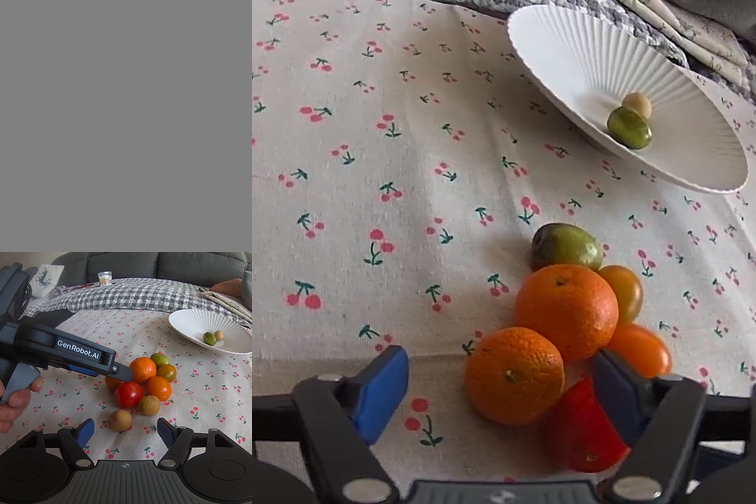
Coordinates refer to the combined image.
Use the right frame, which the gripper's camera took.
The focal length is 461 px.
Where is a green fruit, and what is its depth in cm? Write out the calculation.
Location: (564, 247)
Opposite edges: (531, 246), (600, 246)
Apparent span = 600 − 531 = 69 px
Real span ≈ 3.5 cm
Distance from the camera = focal length × real span / apparent span = 461 × 3.5 / 69 = 23.4 cm
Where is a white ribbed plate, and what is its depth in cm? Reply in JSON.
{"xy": [687, 122], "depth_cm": 37.0}
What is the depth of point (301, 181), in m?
0.206
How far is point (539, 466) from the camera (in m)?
0.169
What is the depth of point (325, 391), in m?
0.091
